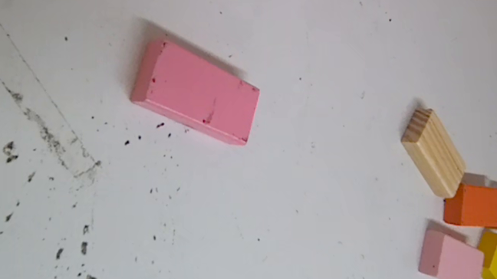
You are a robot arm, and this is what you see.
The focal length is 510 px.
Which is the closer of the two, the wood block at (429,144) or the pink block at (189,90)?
the pink block
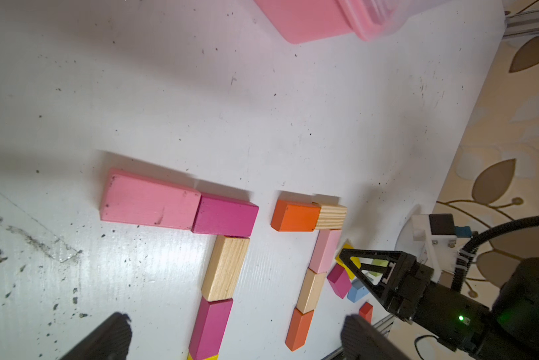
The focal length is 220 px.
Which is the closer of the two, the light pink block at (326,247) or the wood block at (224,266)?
the wood block
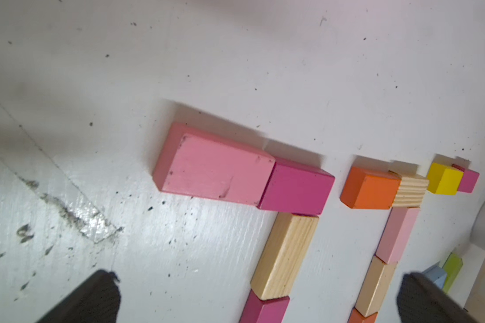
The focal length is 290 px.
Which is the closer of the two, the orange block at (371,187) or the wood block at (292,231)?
the wood block
